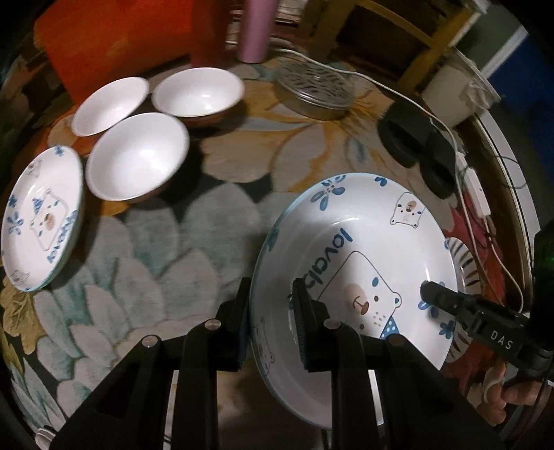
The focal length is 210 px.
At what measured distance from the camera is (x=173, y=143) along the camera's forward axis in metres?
0.186

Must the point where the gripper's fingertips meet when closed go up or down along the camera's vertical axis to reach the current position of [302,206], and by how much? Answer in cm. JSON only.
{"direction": "up", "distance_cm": 4.9}

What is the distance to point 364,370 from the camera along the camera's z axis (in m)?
0.052

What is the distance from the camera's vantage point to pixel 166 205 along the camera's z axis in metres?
0.203

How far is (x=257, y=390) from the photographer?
16.6 cm

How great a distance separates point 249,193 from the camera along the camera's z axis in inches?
8.99

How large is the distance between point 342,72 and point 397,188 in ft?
1.328

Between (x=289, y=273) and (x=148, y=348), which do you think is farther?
(x=289, y=273)

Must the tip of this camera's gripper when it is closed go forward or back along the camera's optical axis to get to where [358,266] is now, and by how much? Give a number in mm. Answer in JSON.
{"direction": "forward", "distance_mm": 21}

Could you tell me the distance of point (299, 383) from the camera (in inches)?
4.12

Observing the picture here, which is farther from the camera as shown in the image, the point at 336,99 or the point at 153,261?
the point at 336,99

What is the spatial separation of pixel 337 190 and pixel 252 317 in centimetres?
9.9

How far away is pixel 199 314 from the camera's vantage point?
180 millimetres

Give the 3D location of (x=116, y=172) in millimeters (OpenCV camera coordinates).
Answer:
(-175, -64, 179)

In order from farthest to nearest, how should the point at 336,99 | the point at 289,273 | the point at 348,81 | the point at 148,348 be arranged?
the point at 348,81 → the point at 336,99 → the point at 289,273 → the point at 148,348

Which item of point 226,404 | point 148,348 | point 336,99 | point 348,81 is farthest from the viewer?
point 348,81

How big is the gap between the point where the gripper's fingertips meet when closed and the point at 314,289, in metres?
0.027

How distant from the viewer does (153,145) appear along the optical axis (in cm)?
19.3

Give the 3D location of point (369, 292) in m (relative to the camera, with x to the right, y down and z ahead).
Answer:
(0.072, 0.047, 0.148)

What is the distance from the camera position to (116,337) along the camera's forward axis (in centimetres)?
14.8

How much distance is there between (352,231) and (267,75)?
1.078ft

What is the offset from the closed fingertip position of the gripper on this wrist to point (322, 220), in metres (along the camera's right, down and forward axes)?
(0.033, -0.042, 0.016)

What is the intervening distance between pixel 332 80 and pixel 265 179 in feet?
0.765

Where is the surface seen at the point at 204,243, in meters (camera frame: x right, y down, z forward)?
(-0.070, 0.012, 0.201)

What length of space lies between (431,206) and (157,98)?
0.449m

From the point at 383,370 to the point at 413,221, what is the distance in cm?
14.2
